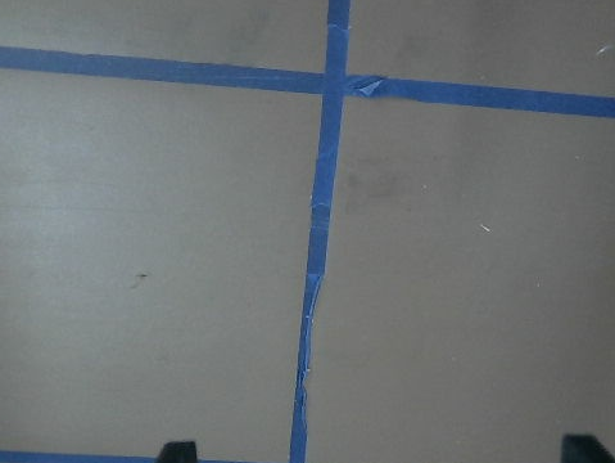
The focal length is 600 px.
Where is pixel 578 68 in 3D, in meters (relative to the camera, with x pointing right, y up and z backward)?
(0.131, 0.078, -0.283)

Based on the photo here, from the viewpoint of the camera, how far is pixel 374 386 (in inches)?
13.79

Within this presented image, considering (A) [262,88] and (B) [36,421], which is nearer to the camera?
(A) [262,88]

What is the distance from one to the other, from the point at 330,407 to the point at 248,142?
0.166 m

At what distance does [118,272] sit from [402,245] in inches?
5.99

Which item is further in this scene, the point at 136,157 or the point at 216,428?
the point at 216,428

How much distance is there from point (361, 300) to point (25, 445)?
0.732 feet

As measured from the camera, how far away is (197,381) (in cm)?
34.9

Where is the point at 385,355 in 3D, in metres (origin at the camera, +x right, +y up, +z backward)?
(0.045, -0.072, -0.343)

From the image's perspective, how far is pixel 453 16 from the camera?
0.275 metres

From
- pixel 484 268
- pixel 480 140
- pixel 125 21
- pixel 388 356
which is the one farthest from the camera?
pixel 388 356

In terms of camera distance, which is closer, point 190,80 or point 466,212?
point 190,80

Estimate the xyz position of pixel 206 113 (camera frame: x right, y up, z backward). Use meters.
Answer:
(-0.049, 0.057, -0.292)

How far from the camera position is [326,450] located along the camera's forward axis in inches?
14.48

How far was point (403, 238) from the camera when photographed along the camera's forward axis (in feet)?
1.037

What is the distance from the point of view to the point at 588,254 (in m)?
0.320

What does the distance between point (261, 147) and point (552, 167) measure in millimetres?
149

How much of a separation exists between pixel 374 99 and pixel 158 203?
12.1cm

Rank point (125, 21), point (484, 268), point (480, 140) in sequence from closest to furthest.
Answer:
point (125, 21), point (480, 140), point (484, 268)

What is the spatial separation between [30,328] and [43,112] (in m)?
0.122

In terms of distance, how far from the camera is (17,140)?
296 millimetres

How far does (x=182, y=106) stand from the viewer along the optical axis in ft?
0.953

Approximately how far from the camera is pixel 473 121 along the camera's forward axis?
0.293m
